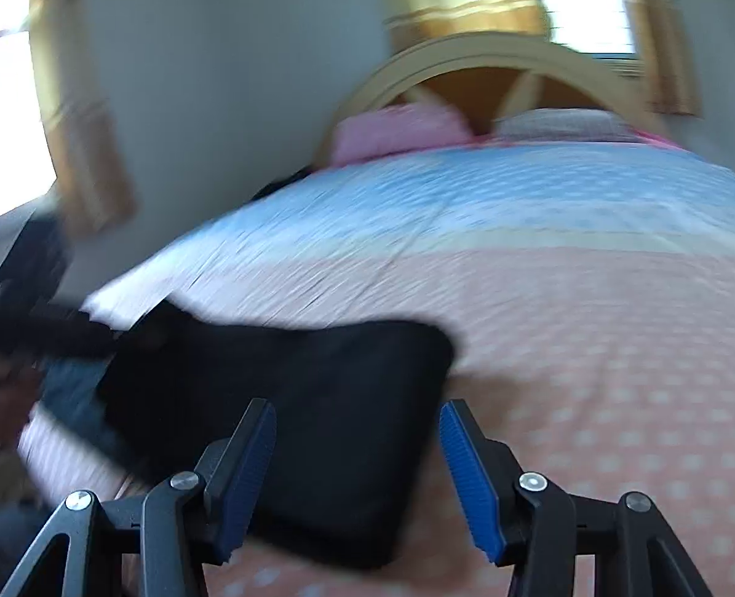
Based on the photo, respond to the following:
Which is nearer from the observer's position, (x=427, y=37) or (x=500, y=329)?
(x=500, y=329)

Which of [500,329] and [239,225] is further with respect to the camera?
[239,225]

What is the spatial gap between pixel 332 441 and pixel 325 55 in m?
2.207

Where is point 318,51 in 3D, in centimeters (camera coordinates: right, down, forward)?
(-27.1, -141.8, 182.5)

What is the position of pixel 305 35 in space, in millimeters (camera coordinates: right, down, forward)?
(-348, -1532, 1793)

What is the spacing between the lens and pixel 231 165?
85.13 inches

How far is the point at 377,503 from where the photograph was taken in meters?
0.150

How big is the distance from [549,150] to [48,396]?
1.363 m

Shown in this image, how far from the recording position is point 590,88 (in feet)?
4.427

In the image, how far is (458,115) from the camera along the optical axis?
154.0cm

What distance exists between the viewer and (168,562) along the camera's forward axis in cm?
4.7

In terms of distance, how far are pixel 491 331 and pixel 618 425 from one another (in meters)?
0.131

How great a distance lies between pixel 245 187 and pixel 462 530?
7.982ft

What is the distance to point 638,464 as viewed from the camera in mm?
139

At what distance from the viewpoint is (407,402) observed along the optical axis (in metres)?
0.194

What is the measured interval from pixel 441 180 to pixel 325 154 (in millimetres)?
1371

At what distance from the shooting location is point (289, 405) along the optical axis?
21.3 centimetres

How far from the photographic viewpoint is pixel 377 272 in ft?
1.521

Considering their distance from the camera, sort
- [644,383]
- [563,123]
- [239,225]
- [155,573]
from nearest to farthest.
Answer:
[155,573], [644,383], [239,225], [563,123]

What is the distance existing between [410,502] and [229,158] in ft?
7.795

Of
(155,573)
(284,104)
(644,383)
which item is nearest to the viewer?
(155,573)

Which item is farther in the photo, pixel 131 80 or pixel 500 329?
pixel 131 80

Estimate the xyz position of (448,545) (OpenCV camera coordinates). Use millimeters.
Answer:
(38, 112, 142)
